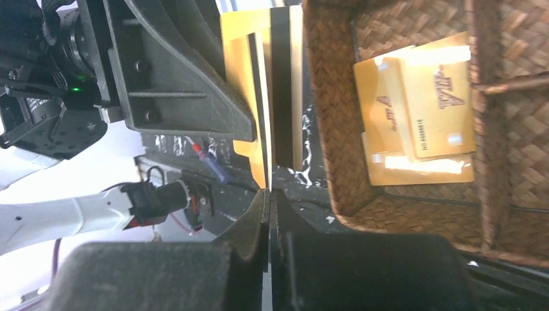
Nearer to camera: the spot at 225,40, or the spot at 38,256?
(1) the spot at 225,40 (2) the spot at 38,256
1
Please compare the spot at 245,69 and the spot at 69,141 and say which is nearer to the camera.
(1) the spot at 69,141 (2) the spot at 245,69
2
Compare the spot at 19,137 with the spot at 77,43: which one is closer to the camera?
(1) the spot at 77,43 (2) the spot at 19,137
1
Work out how far the spot at 467,225 is from the camera's viewpoint.
(1) 13 centimeters (2) 20 centimeters (3) 44 centimeters (4) 29 centimeters
2
Let me check the distance from the spot at 38,256 to the spot at 69,141.
(1) 65 centimeters (2) 31 centimeters
1
Using depth, how far is the spot at 77,43 from the spot at 19,137?
(1) 48 centimeters (2) 24 centimeters (3) 99 centimeters (4) 12 centimeters
4
Tell me the distance between the spot at 245,69 and the spot at 225,40.
(1) 2 centimeters (2) 1 centimeter (3) 4 centimeters
1
